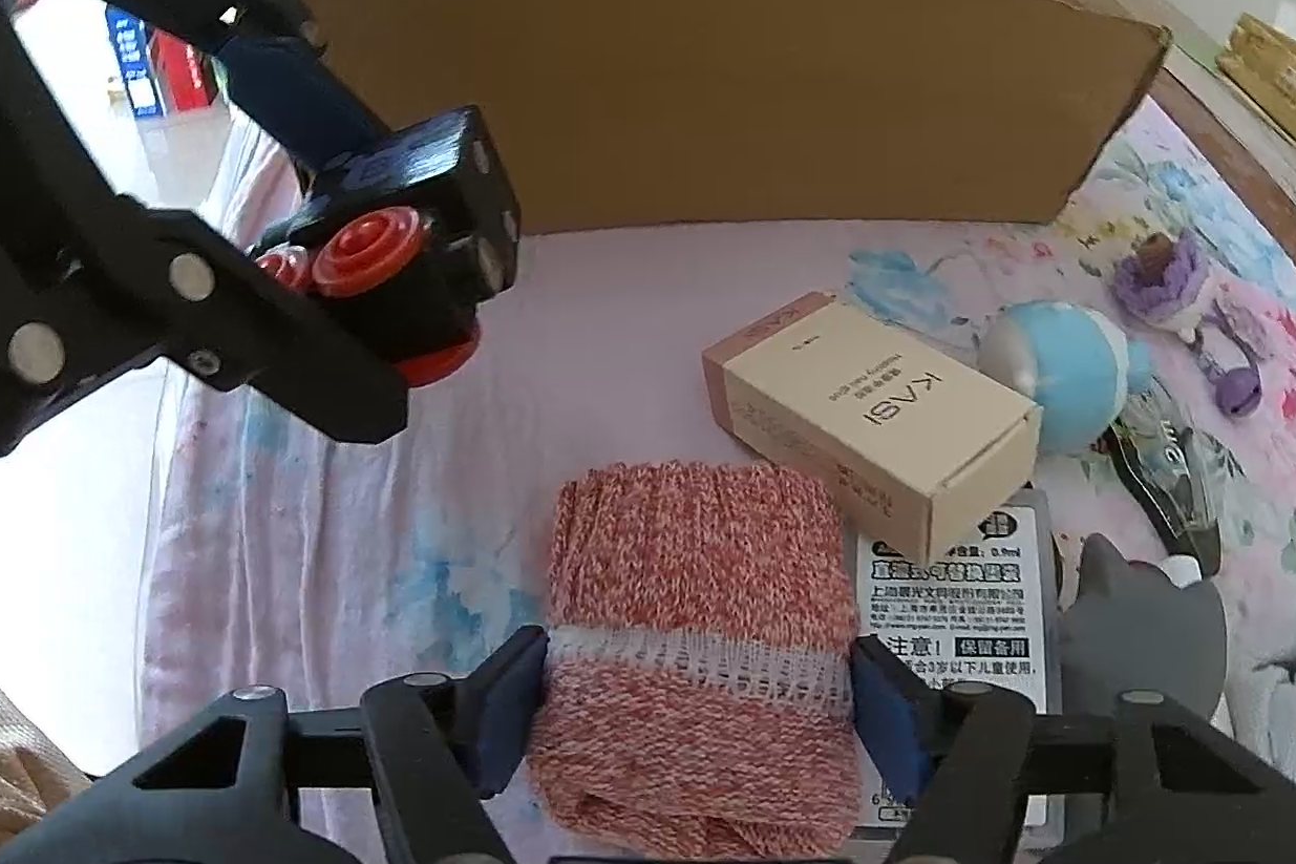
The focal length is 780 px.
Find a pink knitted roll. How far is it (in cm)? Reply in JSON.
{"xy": [695, 716], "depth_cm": 12.8}
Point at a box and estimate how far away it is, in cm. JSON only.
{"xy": [916, 445], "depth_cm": 15.8}
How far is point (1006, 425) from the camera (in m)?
0.158
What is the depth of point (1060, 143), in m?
0.255
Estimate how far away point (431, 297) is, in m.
0.114
